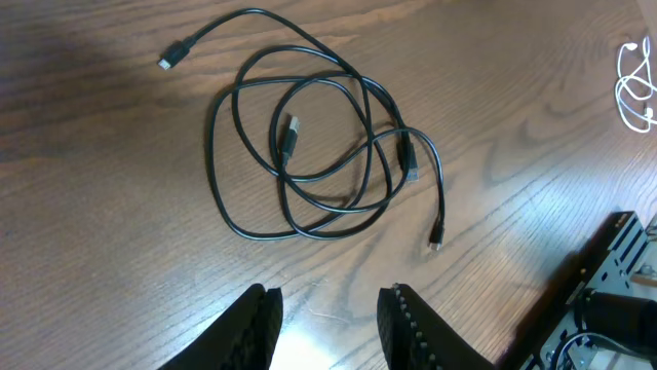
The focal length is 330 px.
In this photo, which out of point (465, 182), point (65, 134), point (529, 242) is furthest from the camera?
point (529, 242)

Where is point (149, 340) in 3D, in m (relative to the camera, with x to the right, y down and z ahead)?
(-0.128, 0.110, 0.233)

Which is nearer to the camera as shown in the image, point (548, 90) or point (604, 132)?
point (548, 90)

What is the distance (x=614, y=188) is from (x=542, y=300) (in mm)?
246

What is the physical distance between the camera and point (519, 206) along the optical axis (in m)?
0.416

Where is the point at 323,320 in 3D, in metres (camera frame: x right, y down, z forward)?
(-0.006, 0.117, 0.289)

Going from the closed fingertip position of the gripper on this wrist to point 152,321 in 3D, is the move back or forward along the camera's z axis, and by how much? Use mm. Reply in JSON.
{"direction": "forward", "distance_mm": 141}

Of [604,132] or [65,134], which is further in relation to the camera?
[604,132]

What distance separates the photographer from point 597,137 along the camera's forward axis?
0.512 metres

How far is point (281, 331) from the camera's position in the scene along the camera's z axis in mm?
273

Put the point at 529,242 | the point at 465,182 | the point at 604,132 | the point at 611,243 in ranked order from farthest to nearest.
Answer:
1. the point at 604,132
2. the point at 611,243
3. the point at 529,242
4. the point at 465,182

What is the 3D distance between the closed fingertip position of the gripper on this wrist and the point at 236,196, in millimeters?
194

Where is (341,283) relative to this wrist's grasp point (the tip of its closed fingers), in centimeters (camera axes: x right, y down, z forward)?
(1.0, 5.4, 20.6)

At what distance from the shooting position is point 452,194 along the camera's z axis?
37.1cm

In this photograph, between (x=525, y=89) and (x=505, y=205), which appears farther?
(x=525, y=89)

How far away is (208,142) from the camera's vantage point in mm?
266

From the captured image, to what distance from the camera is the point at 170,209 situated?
251 millimetres

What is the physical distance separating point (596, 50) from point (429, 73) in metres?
0.377

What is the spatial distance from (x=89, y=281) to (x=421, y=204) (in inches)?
11.47

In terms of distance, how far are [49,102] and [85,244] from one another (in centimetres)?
10.1

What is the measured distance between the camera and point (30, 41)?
0.748ft

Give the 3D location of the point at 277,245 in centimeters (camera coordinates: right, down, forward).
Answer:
(-4.5, 5.0, 28.1)

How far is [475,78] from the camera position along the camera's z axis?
1.354 ft

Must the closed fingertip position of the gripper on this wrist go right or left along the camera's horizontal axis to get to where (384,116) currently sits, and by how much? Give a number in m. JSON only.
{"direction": "right", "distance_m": 0.056}

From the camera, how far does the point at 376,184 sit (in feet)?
1.085

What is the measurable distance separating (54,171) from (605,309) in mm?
540
